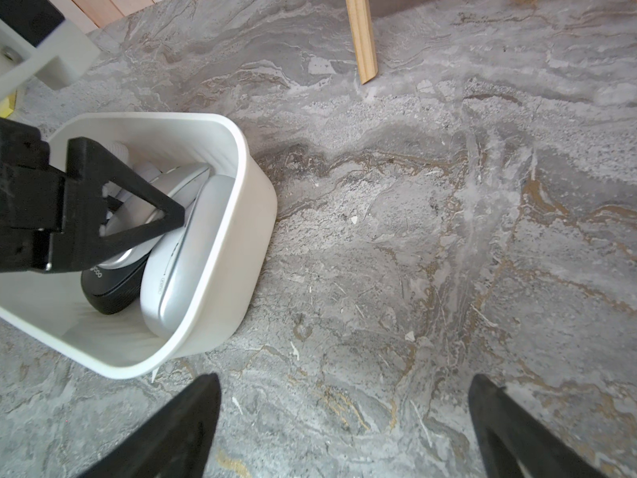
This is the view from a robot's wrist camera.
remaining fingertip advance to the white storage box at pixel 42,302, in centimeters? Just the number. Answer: 10.0
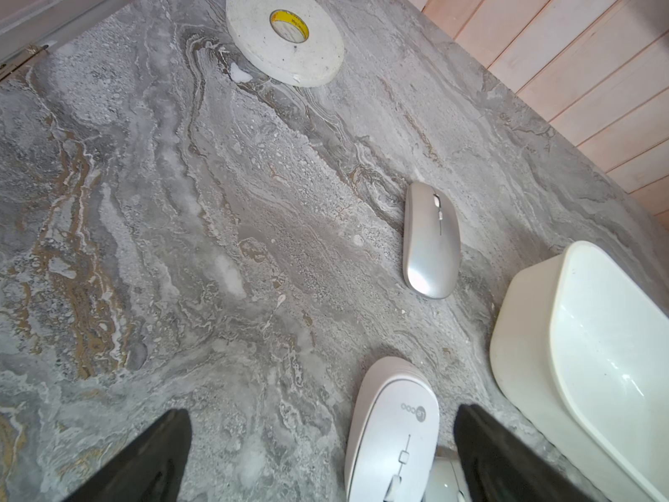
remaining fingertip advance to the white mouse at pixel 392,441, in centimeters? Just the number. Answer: 4.6
